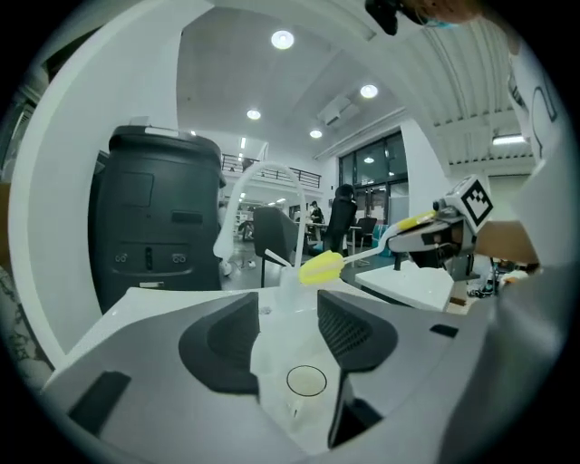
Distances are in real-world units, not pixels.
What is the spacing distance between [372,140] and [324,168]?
2730mm

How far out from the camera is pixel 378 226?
3.46m

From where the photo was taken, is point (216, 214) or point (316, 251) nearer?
point (216, 214)

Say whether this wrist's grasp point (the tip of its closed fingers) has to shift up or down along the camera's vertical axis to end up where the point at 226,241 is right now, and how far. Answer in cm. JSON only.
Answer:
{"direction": "up", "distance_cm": 3.3}

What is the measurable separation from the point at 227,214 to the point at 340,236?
4.335 ft

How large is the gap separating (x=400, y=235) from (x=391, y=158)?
6082 millimetres

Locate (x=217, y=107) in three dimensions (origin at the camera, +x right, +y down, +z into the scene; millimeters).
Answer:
(-2475, -4304, 3614)

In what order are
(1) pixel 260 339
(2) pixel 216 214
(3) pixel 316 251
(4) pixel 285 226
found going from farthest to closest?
(3) pixel 316 251
(4) pixel 285 226
(2) pixel 216 214
(1) pixel 260 339

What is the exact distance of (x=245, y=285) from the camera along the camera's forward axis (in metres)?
1.63

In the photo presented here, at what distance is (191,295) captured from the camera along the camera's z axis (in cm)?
29.3

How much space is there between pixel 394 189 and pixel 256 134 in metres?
6.06

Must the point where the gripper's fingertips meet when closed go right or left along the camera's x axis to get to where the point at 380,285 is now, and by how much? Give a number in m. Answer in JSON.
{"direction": "right", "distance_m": 0.384}

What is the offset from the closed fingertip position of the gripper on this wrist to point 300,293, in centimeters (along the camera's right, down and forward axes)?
(3.4, 15.7, 29.7)

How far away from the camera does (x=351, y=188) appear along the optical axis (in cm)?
127.7

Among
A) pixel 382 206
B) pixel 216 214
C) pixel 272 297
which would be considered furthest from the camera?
pixel 382 206

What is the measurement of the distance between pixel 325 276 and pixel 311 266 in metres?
0.04

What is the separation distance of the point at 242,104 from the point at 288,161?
3.18 m

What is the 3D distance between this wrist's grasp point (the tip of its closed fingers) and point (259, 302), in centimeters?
29.6

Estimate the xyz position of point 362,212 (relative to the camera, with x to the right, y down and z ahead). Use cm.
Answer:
(324.8, -63.5, 538.0)

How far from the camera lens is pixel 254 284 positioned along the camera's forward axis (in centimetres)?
170.9

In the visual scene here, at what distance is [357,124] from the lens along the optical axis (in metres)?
4.35

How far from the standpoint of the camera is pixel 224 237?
0.18m

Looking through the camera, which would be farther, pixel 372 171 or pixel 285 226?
pixel 372 171

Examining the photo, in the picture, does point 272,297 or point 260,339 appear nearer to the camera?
point 260,339

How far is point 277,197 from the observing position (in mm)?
6431

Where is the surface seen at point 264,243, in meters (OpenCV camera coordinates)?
(-0.176, 0.123, 1.031)

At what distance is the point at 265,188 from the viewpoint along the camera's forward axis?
20.181ft
